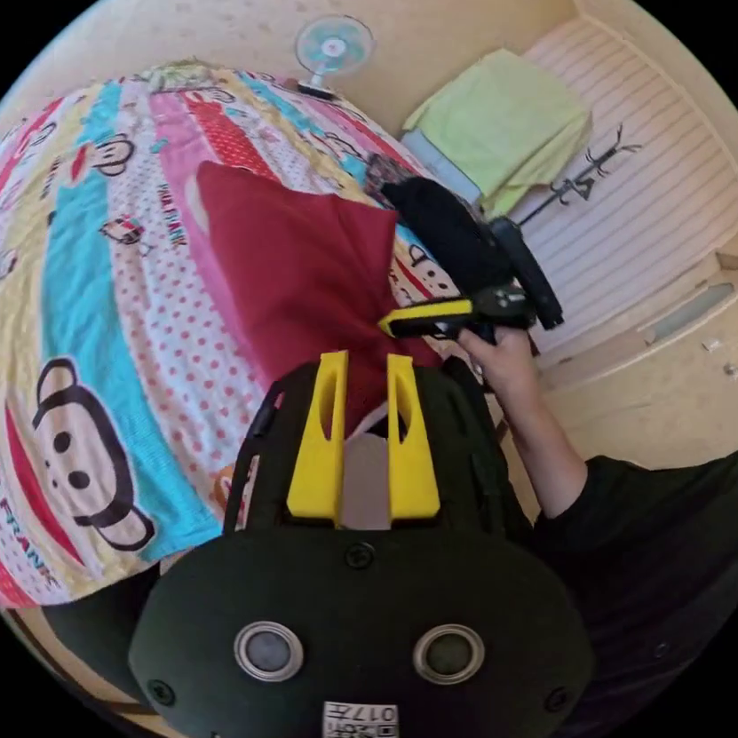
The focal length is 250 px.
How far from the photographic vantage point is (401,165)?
692mm

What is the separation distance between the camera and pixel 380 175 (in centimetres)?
60.5

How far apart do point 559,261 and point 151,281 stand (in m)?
2.625

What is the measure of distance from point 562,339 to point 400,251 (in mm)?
2458

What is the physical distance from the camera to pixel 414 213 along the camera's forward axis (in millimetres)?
563

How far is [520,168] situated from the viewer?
49.40 inches

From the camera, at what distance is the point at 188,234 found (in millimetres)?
273

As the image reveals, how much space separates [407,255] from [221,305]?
1.381ft

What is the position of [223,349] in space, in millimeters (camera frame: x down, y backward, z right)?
(-20, -243, -156)

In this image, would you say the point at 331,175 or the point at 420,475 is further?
the point at 331,175

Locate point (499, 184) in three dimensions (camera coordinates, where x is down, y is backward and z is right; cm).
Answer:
(-135.4, -139.0, 96.5)

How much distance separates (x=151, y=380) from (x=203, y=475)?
0.108 metres

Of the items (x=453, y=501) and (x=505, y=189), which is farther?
(x=505, y=189)

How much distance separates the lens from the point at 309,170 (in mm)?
481

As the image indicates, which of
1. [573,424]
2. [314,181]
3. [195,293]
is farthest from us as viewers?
[573,424]

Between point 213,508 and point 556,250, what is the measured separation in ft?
8.631

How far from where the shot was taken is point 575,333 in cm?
195.0

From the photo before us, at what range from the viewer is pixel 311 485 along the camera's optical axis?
0.068m

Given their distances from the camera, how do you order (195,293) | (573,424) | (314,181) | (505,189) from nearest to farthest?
(195,293) < (314,181) < (573,424) < (505,189)

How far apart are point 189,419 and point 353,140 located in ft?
3.337

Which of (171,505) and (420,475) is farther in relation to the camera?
(171,505)

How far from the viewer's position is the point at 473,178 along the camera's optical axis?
1446 mm

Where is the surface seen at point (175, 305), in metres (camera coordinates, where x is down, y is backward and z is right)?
(-0.071, -0.233, -0.224)
